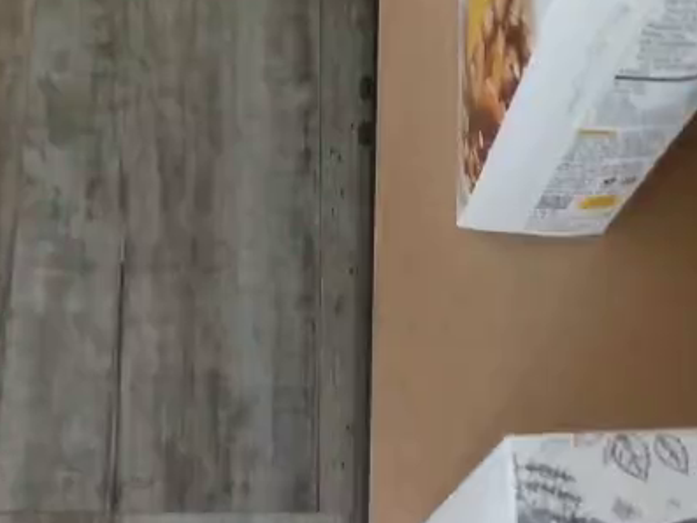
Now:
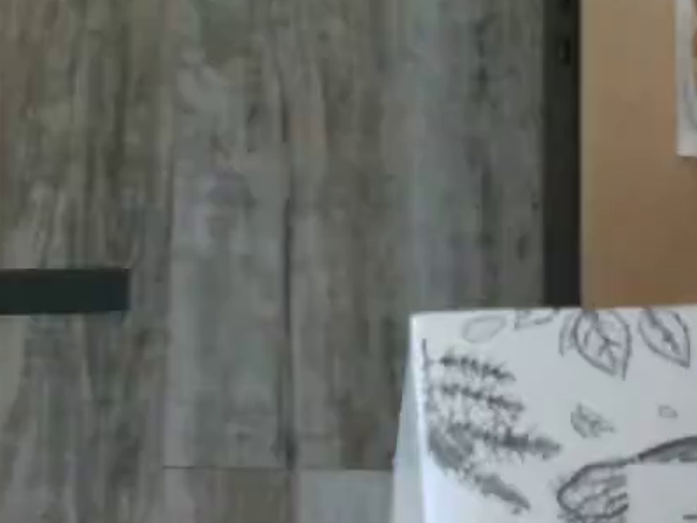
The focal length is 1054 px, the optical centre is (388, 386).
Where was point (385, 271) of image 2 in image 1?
[212, 329]
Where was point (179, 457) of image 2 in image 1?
[7, 502]
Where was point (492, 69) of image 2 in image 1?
[316, 149]
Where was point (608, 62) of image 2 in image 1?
[396, 144]
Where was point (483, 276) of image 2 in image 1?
[303, 331]
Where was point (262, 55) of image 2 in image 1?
[103, 133]
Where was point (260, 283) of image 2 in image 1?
[93, 340]
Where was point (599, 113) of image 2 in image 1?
[387, 188]
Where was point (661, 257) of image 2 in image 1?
[438, 314]
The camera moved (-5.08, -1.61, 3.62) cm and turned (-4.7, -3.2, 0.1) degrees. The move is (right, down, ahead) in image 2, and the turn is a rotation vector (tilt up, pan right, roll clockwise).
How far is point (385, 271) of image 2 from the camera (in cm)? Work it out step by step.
Same point in image 1: (212, 329)
Lens distortion: small
Corrected for the turn = (212, 329) rotated by (4.7, 3.2, -0.1) degrees = (271, 243)
Disparity in x = 271 − 385 = -114 px
Pixels from centre = 271 − 388 = -117 px
Depth = (focal length × move right − pixels from centre × move ahead) ÷ disparity = (1054 × (-5.08) − (-117) × 3.62) ÷ (-114) = (-5354.32 − (-423.54)) ÷ (-114) = -4930.78 ÷ (-114) = 43.3 cm
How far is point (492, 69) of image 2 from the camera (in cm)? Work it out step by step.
Same point in image 1: (316, 149)
Lens distortion: small
Corrected for the turn = (316, 149) rotated by (4.7, 3.2, -0.1) degrees = (374, 57)
Disparity in x = 374 − 492 = -118 px
Pixels from centre = 374 − 388 = -14 px
Depth = (focal length × move right − pixels from centre × move ahead) ÷ disparity = (1054 × (-5.08) − (-14) × 3.62) ÷ (-118) = (-5354.32 − (-50.68)) ÷ (-118) = -5303.64 ÷ (-118) = 44.9 cm
